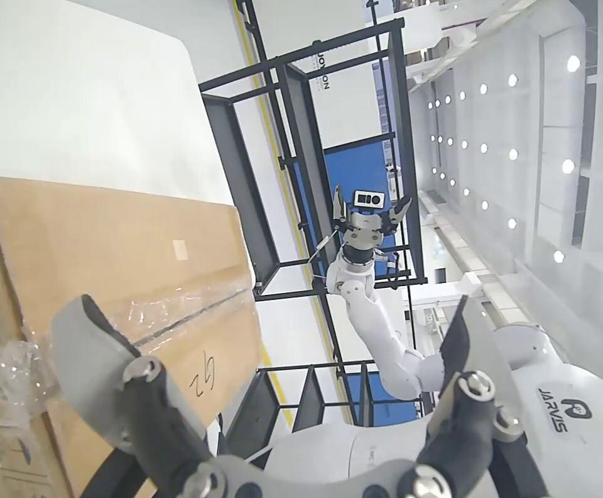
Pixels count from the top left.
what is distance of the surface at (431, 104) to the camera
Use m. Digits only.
5.565

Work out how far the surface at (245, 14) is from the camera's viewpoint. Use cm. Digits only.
281.3

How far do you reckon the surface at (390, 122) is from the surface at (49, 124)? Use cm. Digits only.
292.6

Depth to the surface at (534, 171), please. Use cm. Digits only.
454.6

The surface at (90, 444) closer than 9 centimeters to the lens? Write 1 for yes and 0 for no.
0

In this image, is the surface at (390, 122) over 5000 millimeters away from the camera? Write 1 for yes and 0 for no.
0

